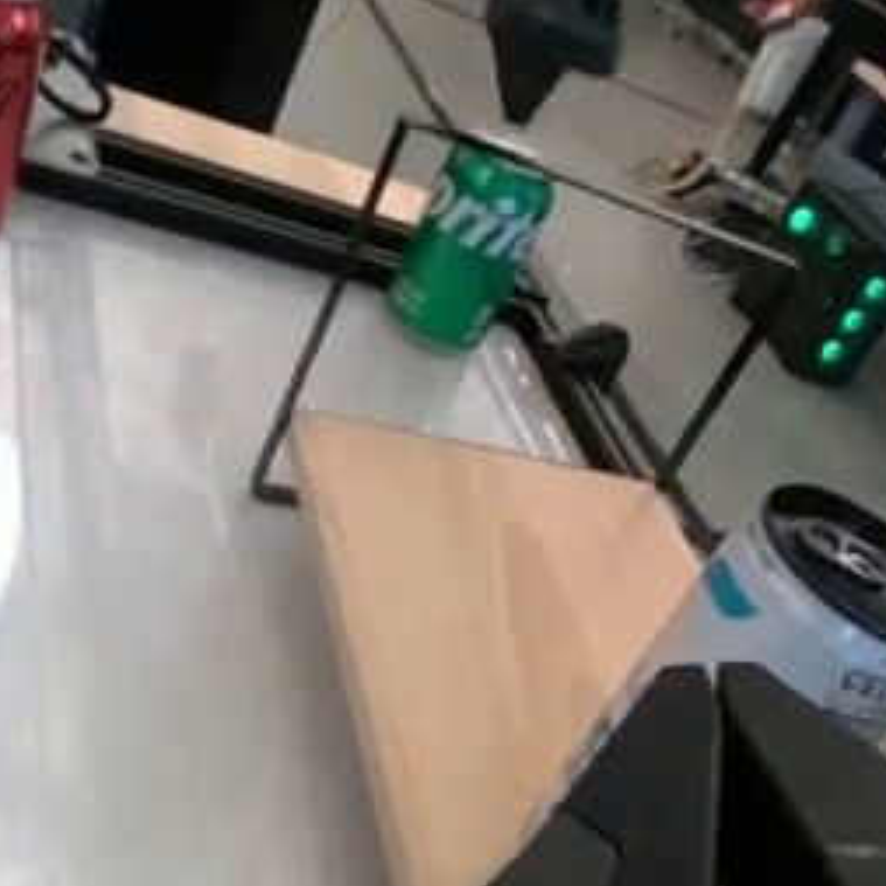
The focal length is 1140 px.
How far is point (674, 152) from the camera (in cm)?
467.8
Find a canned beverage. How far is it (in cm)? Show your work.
Position in the image: (485, 201)
Edges: (422, 220), (520, 267)
Apparent size = √((520 - 422)² + (267 - 220)²) = 109 px
True size ≈ 6.2 cm
Distance from the camera = focal length · true size / apparent size = 1140 · 6.2 / 109 = 64.8 cm
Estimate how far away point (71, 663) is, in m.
0.388
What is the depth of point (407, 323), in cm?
68.5
